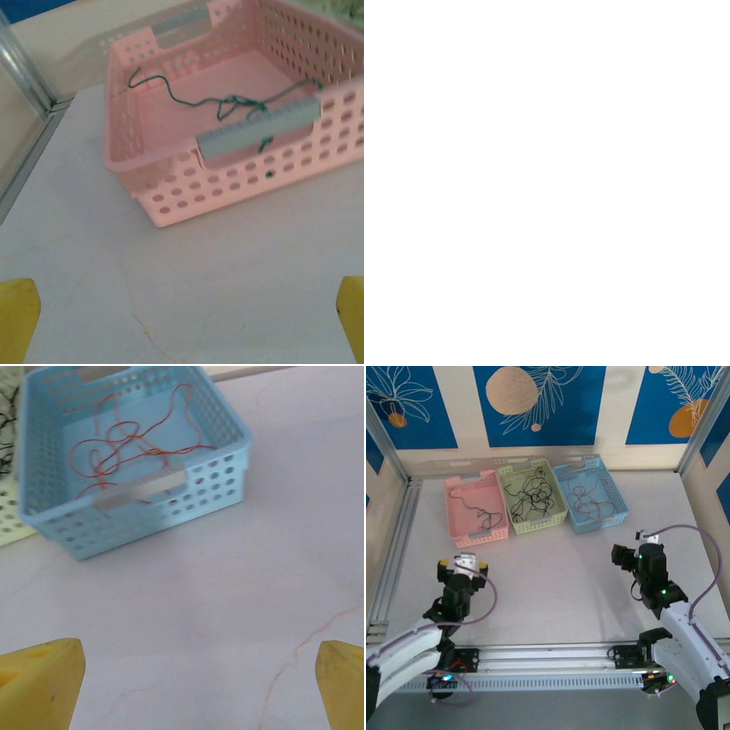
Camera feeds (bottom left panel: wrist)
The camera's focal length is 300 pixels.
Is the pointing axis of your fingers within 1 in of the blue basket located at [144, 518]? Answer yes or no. No.
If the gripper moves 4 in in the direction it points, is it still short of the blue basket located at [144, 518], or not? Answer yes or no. Yes.
